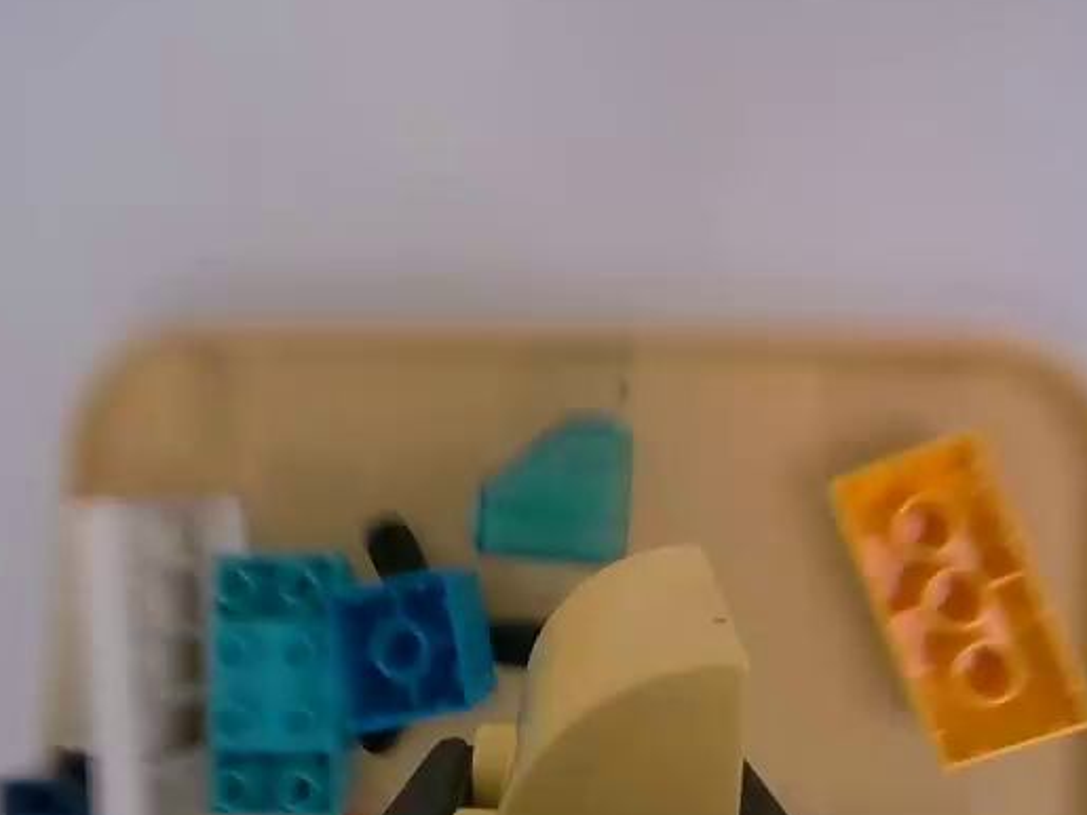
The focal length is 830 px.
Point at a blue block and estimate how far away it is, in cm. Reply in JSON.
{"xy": [412, 634], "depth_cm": 19.2}
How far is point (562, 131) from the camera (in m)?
0.217
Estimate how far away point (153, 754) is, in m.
0.193
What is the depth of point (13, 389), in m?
0.250
